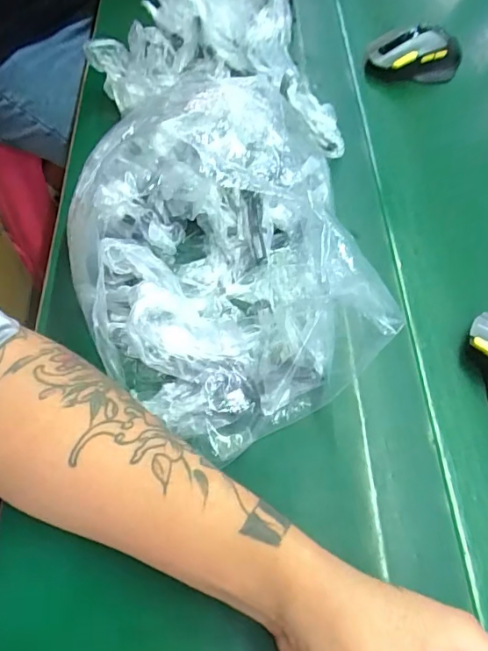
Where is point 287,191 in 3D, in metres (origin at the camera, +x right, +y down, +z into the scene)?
(0.035, -0.108, 0.396)

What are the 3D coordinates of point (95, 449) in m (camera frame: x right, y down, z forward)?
(-0.085, 0.071, 0.280)

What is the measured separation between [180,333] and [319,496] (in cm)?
14.5

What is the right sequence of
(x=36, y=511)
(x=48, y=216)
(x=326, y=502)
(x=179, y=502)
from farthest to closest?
(x=48, y=216) > (x=326, y=502) > (x=36, y=511) > (x=179, y=502)

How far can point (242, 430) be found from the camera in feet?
1.136

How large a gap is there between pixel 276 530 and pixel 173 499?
59mm

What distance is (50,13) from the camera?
73.1 centimetres

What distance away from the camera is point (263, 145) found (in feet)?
1.297

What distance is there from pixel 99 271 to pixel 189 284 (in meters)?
0.068

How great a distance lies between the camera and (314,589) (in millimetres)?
242

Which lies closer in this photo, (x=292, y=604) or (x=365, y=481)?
(x=292, y=604)

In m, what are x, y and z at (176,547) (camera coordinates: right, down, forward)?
(-0.037, 0.121, 0.266)

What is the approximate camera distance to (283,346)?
365 mm

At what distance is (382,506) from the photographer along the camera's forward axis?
12.76 inches

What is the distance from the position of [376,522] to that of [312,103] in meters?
0.349

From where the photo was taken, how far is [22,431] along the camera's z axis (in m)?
0.277

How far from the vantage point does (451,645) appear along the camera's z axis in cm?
23.0

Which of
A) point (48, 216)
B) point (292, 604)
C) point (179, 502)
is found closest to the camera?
point (292, 604)

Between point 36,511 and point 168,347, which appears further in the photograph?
point 168,347

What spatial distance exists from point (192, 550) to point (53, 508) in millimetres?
89

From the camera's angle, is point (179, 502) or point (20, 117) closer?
point (179, 502)

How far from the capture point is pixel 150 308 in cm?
32.3

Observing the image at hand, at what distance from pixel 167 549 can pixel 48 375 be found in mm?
122
